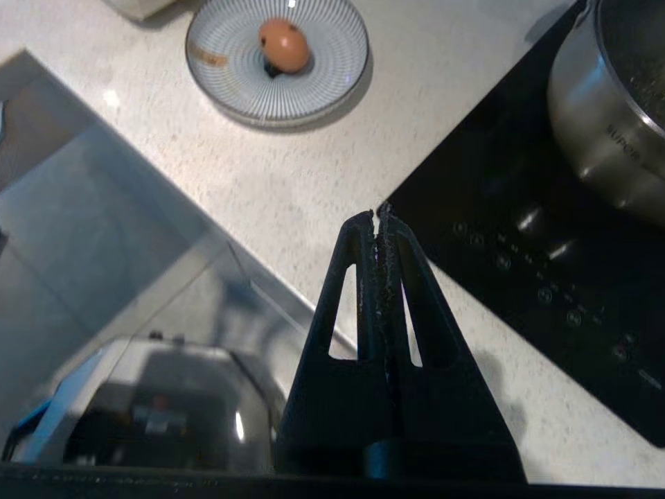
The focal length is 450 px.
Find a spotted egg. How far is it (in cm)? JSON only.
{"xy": [282, 44], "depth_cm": 42.3}
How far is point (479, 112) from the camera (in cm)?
45.4
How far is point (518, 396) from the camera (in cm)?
35.8
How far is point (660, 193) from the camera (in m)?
0.343
